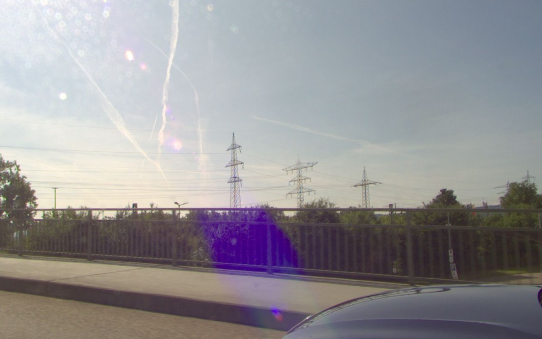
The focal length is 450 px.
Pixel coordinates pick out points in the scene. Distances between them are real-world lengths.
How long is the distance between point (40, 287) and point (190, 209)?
3389mm

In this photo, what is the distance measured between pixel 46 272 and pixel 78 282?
4.96 feet

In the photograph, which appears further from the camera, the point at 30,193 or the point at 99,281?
the point at 30,193

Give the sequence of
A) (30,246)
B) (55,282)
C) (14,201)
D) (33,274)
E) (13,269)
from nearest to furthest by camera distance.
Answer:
(55,282) → (33,274) → (13,269) → (30,246) → (14,201)

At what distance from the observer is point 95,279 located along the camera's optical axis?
7.24 m

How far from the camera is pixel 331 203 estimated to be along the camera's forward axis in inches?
2139

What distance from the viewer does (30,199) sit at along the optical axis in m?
63.9

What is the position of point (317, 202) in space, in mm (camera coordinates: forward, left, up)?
(55466, -5508, -3914)

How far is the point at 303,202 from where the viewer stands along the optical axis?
181 ft

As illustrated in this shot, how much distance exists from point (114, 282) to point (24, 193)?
218ft

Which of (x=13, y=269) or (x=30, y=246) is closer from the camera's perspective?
(x=13, y=269)

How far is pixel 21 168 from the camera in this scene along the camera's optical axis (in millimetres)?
66000

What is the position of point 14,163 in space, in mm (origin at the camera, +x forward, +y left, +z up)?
(65521, 39723, 967)

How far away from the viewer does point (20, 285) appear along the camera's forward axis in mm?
6912

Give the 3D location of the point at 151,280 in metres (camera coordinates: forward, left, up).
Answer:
(7.21, 1.99, -1.79)

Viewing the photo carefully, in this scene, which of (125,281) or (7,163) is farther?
(7,163)

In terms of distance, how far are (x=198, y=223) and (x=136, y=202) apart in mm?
35065

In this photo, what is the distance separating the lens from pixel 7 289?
7003 mm

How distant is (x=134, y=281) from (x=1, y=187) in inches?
2708

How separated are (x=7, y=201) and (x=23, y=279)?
64.0m

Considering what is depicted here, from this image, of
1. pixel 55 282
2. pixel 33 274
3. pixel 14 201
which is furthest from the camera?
pixel 14 201

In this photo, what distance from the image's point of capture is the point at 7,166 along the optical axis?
64849mm

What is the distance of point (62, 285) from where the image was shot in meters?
6.51
